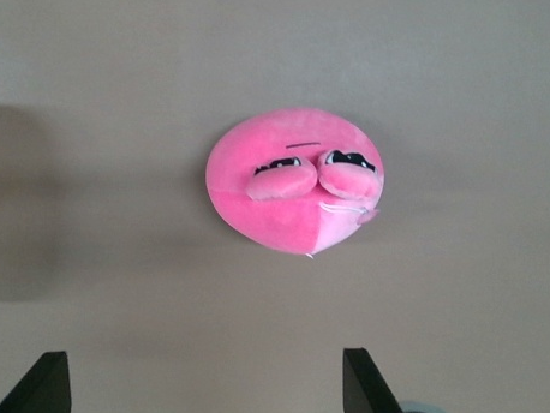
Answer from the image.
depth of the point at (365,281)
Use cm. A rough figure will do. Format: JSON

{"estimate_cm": 61}

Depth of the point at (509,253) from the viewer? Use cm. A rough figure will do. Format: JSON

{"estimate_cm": 61}

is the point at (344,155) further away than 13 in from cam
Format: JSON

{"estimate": true}

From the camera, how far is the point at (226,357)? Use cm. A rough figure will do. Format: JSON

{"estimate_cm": 62}

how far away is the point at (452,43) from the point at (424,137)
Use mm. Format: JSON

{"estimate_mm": 114}

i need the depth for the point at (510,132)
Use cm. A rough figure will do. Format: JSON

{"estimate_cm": 58}

